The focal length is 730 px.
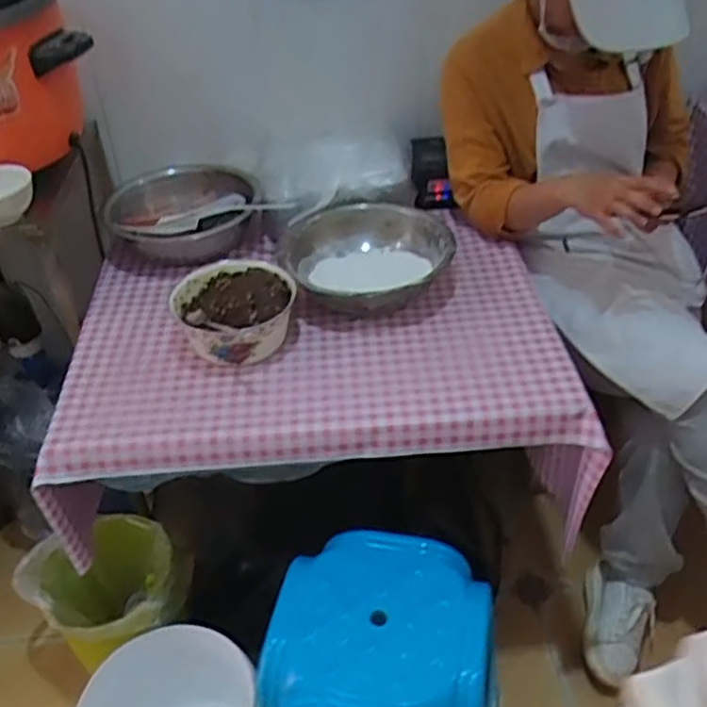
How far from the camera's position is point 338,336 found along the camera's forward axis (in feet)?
3.56

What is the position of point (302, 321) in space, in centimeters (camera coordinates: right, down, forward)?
(-7.9, -4.9, 112.4)

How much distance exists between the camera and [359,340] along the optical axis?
1.07 metres

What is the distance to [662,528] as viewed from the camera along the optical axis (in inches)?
47.72

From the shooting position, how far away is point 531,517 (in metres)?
1.49

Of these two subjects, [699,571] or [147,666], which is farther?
[699,571]

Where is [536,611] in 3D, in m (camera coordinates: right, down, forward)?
(0.371, 0.521, 1.470)

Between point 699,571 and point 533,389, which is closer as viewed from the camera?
point 533,389

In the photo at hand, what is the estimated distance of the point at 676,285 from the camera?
48.62 inches

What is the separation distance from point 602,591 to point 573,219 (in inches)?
26.39

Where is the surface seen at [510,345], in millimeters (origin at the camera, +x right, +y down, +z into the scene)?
(226, -12, 1046)

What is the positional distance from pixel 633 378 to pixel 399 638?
0.49m

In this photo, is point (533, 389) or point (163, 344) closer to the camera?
point (533, 389)

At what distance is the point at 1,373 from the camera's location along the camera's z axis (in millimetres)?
1375

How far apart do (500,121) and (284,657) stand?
925 mm

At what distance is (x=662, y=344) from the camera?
106.8cm

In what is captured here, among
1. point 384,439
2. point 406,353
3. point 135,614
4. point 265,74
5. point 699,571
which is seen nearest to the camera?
point 384,439

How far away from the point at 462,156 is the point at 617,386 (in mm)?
463

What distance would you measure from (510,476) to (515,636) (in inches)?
12.61

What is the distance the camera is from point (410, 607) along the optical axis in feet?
3.11

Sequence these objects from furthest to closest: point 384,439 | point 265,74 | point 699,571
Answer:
point 265,74 → point 699,571 → point 384,439

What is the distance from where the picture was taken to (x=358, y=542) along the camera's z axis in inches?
40.98

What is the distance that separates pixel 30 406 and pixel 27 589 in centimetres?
35.2
